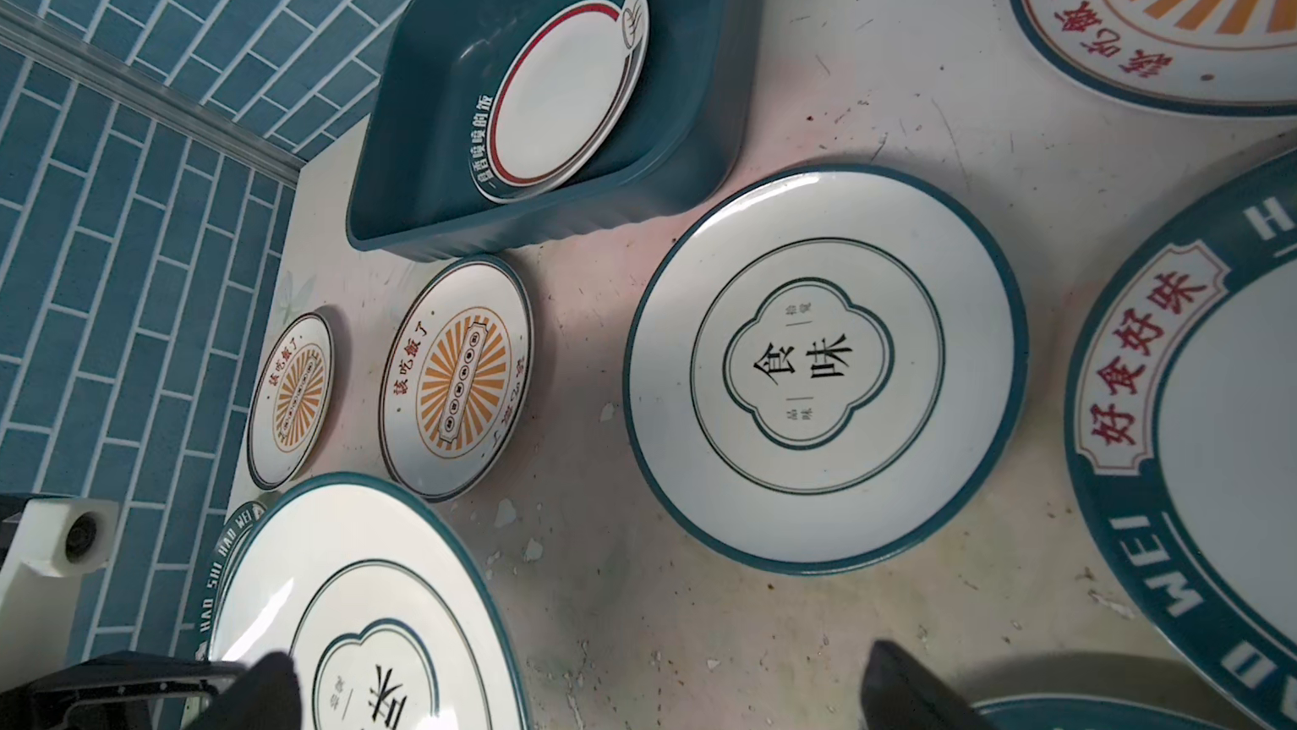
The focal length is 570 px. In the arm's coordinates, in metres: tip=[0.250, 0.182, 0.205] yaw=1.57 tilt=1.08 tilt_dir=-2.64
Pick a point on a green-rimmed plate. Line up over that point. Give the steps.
Green-rimmed plate: pixel (1219, 365)
Going straight down, the gripper lands at: (890, 640)
Error right in the image ≈ 0.118 m
Error up in the image ≈ 0.078 m
Image right, in the arm's axes = (cos(yaw), sin(yaw)) = (cos(1.57), sin(1.57)) = (0.001, 1.000)
Image up, in the arm's axes = (-sin(yaw), cos(yaw)) = (-1.000, 0.001)
Move = error right * image right + error up * image up = 0.118 * (0.001, 1.000) + 0.078 * (-1.000, 0.001) = (-0.078, 0.118) m
New position = tip + move = (0.250, 0.182) + (-0.078, 0.118) = (0.172, 0.300) m
Distance to move = sqrt((-0.078)^2 + 0.118^2) = 0.141 m
Lined up to begin with (within 0.02 m)? 0.141 >= 0.02, so no
